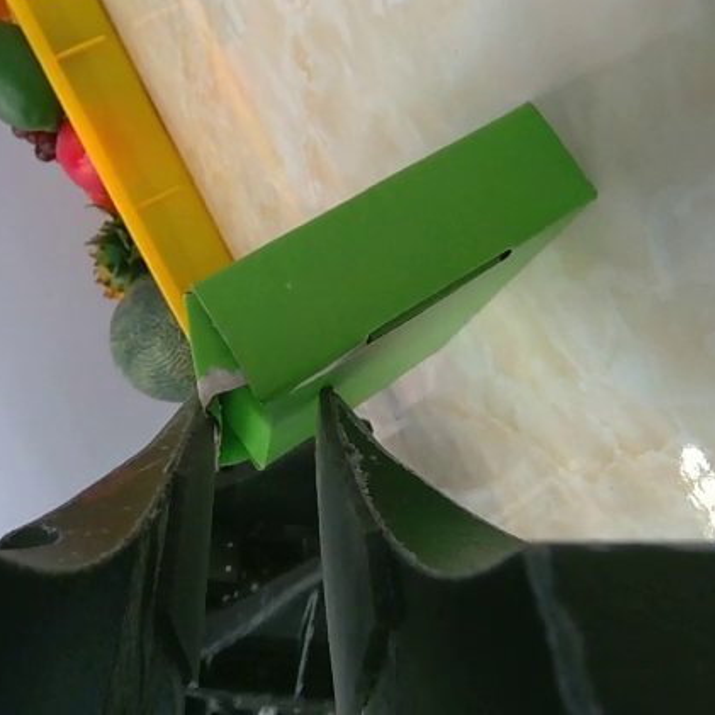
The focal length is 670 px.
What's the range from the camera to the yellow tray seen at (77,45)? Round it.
Approximately 49 cm

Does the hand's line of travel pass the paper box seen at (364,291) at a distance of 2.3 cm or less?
No

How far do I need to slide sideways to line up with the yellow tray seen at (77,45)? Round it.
15 cm to the left

